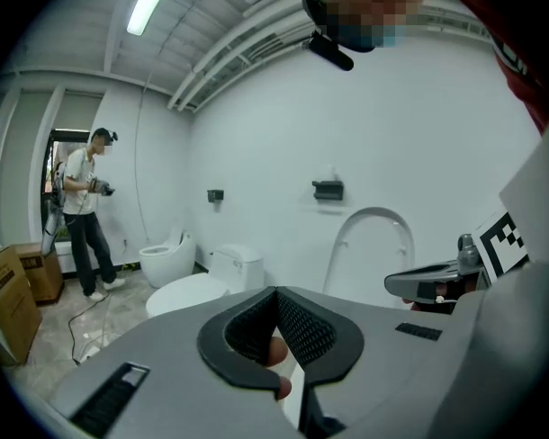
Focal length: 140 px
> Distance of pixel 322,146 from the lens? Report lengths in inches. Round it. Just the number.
30
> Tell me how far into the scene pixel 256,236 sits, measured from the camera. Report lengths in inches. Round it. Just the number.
43
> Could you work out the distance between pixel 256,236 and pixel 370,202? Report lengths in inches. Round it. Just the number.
33
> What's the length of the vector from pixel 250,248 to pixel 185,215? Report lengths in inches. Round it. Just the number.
60
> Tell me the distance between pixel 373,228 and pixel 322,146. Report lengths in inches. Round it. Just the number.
23
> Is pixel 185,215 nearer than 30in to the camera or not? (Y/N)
N
